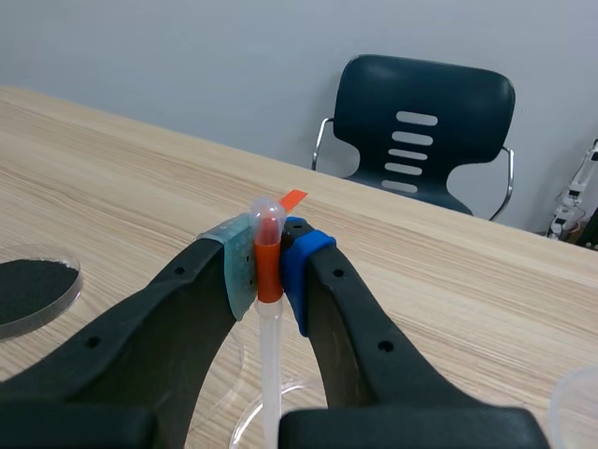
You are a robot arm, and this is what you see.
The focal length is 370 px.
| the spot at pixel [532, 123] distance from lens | 125.8 cm |
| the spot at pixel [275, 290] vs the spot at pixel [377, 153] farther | The spot at pixel [377, 153] |
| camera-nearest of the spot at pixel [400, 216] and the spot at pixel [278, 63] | The spot at pixel [400, 216] |
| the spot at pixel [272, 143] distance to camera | 111.6 cm |
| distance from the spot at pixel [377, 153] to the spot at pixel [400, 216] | 64.5 cm |
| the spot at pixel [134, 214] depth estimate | 35.8 cm |
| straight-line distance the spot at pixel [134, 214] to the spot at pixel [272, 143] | 79.5 cm |
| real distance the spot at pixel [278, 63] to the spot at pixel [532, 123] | 90.7 cm |
